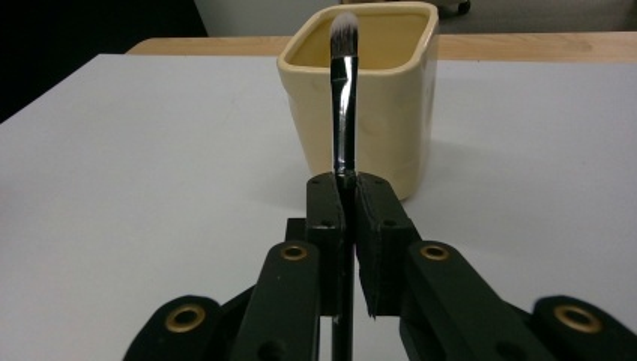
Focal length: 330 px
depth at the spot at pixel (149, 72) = 478 millimetres
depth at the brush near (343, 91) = 93 millimetres
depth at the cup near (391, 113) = 171 millimetres
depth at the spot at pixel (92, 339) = 215 millimetres
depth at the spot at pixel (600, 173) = 216 millimetres
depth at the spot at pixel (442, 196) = 231 millimetres
